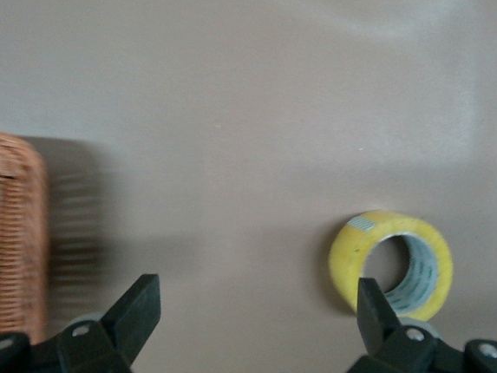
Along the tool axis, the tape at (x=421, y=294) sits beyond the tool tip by 16.1 cm.
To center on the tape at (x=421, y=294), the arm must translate right.
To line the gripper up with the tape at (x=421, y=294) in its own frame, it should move 15.0 cm to the right and 7.7 cm down.
